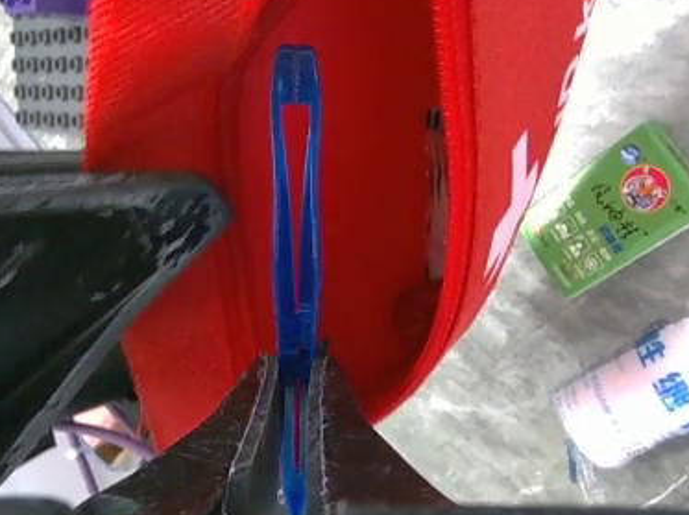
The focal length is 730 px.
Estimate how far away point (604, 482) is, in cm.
27.7
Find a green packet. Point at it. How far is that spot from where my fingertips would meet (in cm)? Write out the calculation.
Where the fingertips would meet: at (297, 369), depth: about 14.9 cm
Green packet: at (640, 194), depth: about 23.5 cm
Ahead = object depth - fingertip depth = 23.5 - 14.9 = 8.6 cm
Right of the fingertips: about 10.8 cm
Down from the fingertips: about -4.6 cm
Distance = sqrt(ahead^2 + right^2 + down^2) = sqrt(8.6^2 + 10.8^2 + (-4.6)^2) = 14.6 cm
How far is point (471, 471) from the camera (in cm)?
31.6
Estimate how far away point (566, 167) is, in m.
0.266
